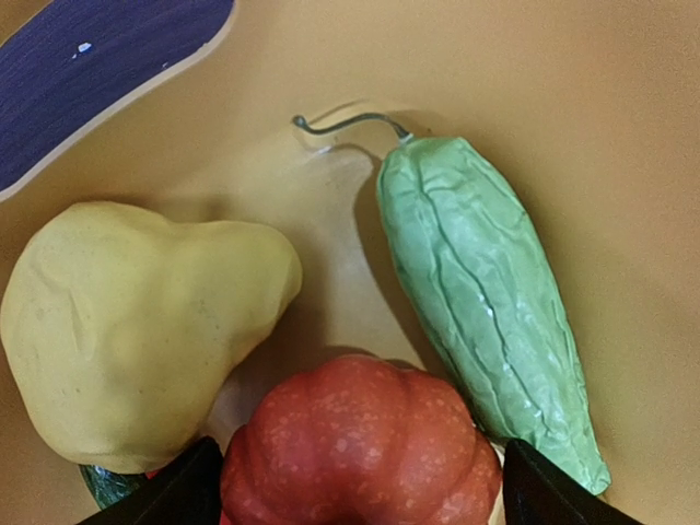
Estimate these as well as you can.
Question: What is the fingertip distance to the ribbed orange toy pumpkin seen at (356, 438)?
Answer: approx. 0.034 m

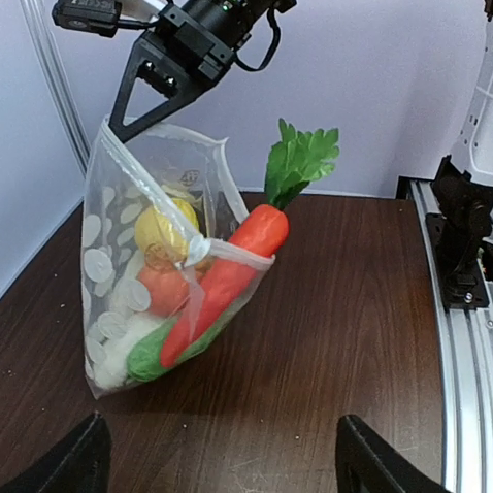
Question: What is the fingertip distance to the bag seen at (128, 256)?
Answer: approx. 0.200 m

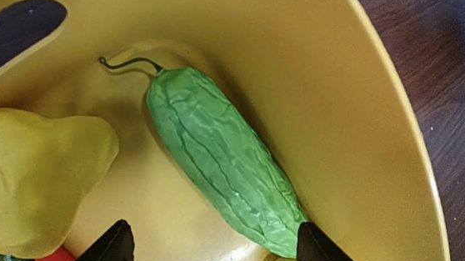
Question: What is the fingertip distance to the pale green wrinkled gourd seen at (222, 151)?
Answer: approx. 0.041 m

